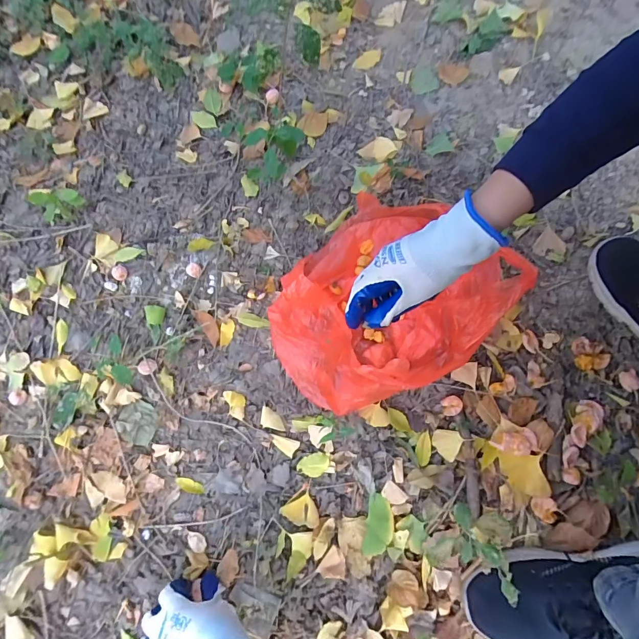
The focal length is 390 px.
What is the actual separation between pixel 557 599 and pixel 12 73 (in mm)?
1173

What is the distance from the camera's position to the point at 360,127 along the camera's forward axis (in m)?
0.65

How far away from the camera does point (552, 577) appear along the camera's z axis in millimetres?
432

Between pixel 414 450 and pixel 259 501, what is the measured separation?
0.699 ft

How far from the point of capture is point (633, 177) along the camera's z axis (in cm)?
60.1

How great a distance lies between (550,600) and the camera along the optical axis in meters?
0.42

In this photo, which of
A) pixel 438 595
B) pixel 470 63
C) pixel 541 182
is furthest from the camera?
pixel 470 63

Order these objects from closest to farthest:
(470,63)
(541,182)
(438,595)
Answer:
1. (541,182)
2. (438,595)
3. (470,63)

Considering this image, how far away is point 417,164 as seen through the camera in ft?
2.02

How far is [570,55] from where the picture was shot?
2.156ft

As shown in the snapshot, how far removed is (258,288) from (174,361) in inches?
6.24

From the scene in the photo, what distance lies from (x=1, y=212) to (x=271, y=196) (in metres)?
0.45

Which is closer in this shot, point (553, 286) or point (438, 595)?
point (438, 595)

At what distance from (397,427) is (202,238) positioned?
0.40m

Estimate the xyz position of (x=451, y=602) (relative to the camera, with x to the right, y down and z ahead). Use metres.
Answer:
(0.158, 0.339, 0.468)

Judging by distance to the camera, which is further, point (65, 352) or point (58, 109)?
point (58, 109)

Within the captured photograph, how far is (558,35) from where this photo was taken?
0.67m

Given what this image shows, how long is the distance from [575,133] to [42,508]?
0.74 m

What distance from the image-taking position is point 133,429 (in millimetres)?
535

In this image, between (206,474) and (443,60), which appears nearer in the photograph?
(206,474)

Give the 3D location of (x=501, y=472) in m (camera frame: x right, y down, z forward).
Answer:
(0.237, 0.200, 0.510)

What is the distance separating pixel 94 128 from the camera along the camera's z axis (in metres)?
0.69

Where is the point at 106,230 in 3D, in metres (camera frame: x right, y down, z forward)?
(-0.339, -0.142, 0.621)
